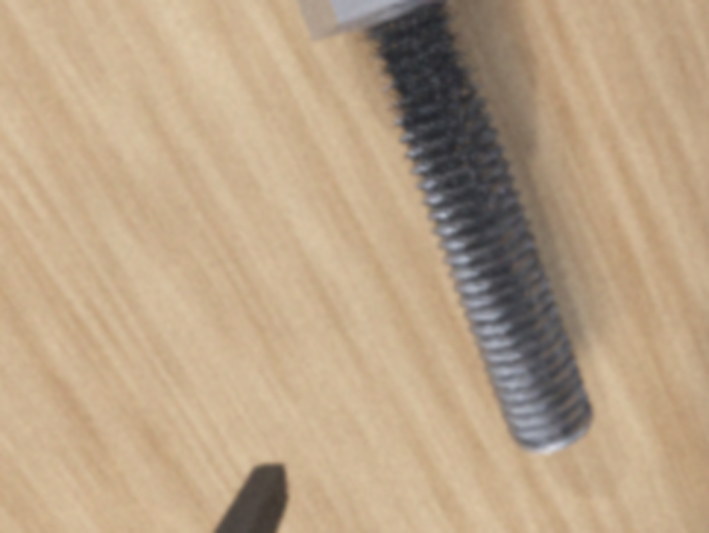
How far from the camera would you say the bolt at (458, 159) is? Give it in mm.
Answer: Roughly 124 millimetres.
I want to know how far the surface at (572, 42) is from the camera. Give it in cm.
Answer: Somewhere near 13.3 centimetres.
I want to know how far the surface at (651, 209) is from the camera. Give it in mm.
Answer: The camera is 141 millimetres from the surface at (651, 209).
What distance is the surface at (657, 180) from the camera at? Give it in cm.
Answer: Approximately 13.9 centimetres.
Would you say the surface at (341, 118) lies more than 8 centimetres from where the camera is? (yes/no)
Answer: Yes
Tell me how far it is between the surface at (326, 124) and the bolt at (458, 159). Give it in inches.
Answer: Best guess: 1.5 inches.
